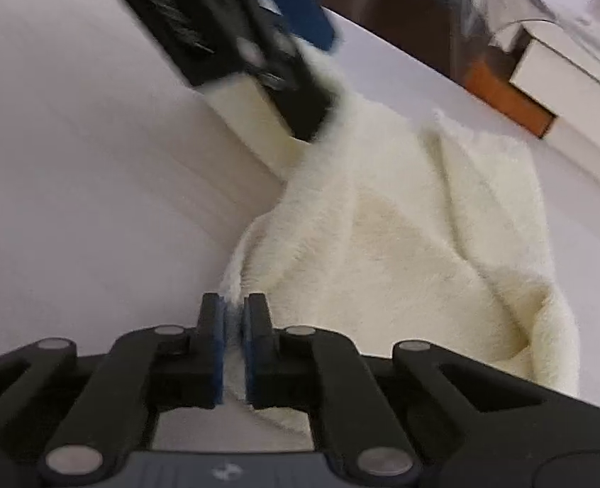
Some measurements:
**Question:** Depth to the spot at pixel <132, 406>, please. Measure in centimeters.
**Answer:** ~7.1 cm.

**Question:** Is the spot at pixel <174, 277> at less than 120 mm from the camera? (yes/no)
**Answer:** No.

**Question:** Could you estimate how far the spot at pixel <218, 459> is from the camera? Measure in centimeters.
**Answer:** ~5.9 cm.

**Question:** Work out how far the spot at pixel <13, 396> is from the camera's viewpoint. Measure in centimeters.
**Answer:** ~6.8 cm.

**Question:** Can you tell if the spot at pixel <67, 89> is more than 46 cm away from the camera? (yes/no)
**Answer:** No.

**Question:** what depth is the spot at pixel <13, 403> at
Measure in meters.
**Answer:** ~0.065 m.

